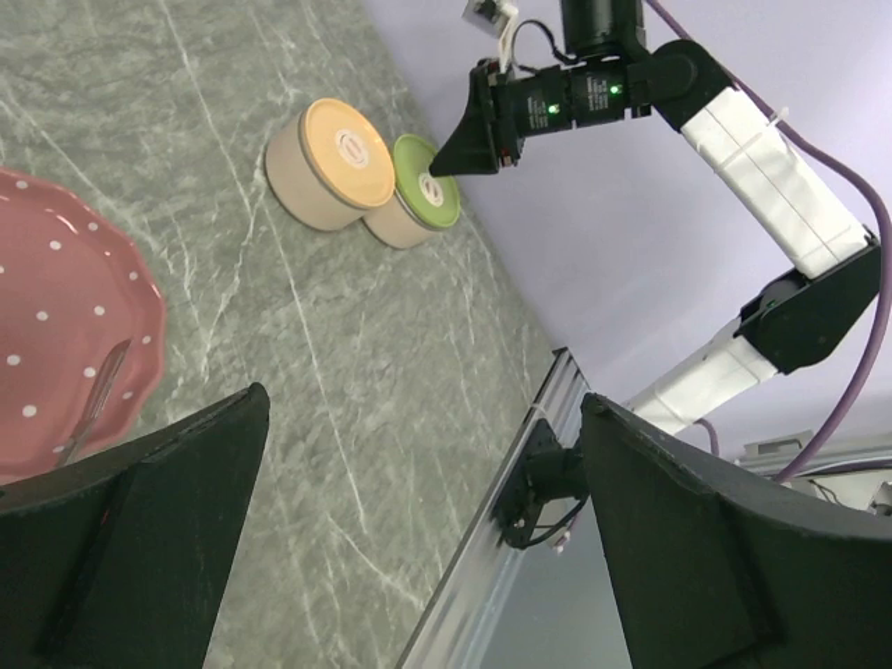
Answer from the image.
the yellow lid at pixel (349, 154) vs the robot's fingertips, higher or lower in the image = Higher.
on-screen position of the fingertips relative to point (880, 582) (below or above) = Above.
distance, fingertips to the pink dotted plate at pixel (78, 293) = 13 in.
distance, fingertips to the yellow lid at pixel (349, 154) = 18 in.
